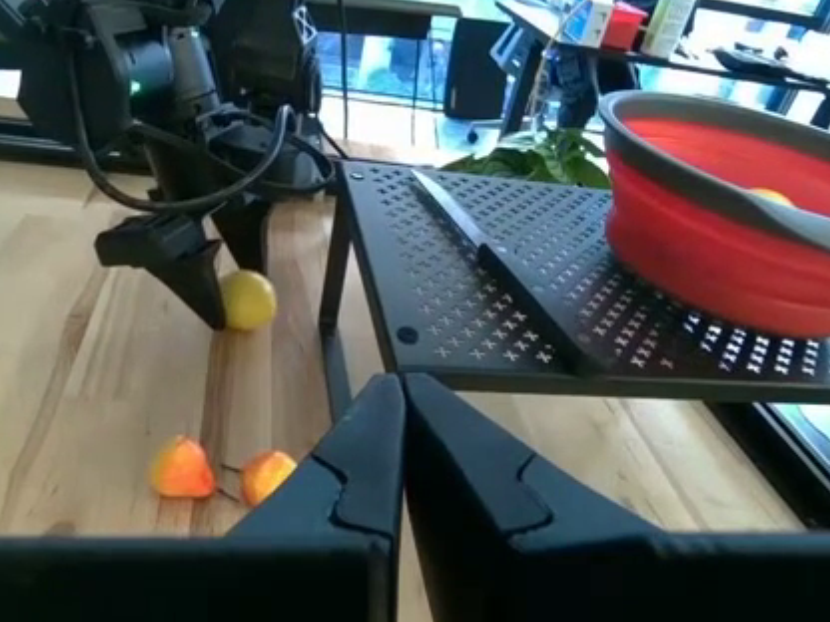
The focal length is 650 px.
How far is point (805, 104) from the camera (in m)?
2.912
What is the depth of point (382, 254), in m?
0.350
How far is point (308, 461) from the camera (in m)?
0.073
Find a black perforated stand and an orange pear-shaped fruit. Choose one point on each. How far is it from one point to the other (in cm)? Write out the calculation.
Black perforated stand: at (457, 333), depth: about 29.7 cm
Orange pear-shaped fruit: at (182, 477), depth: about 34.7 cm
Offset in the image plane: about 16.1 cm
Depth offset = 34.7 - 29.7 = 5.0 cm
Distance = sqrt(offset in the image plane^2 + depth offset^2) = sqrt(16.1^2 + 5.0^2) = 16.9 cm
